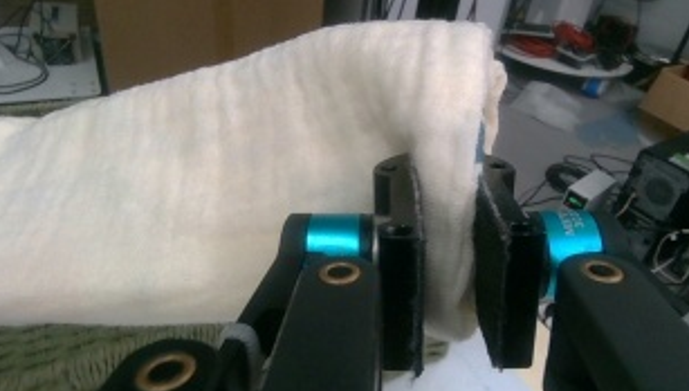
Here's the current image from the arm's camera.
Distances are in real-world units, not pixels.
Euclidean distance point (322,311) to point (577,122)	8 feet
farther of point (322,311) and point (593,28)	Point (593,28)
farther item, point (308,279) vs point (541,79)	Point (541,79)
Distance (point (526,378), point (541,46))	9 feet
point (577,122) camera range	8 feet
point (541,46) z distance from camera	9 feet
